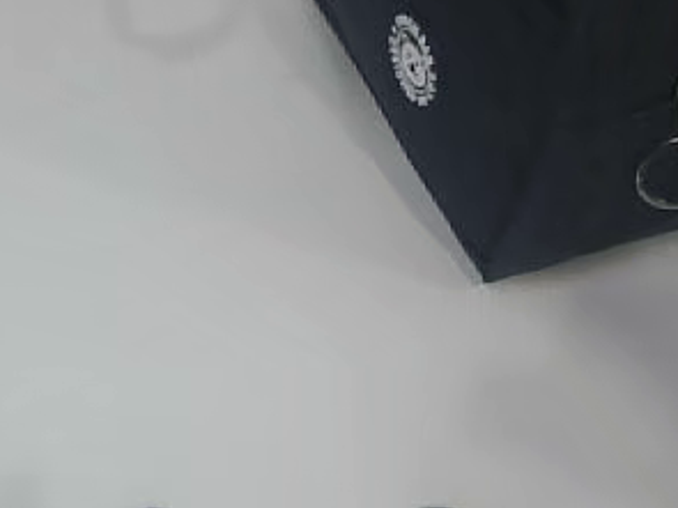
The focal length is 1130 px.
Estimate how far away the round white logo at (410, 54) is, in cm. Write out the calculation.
Real span ≈ 3.5 cm
Endpoints: (400, 14), (423, 103)
Apparent span = sqrt((423 - 400)^2 + (103 - 14)^2) = 92 px
Distance = focal length * real span / apparent span = 1130 * 3.5 / 92 = 43.0 cm
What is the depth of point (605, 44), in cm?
35.1
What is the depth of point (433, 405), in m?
0.406
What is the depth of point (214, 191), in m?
0.476
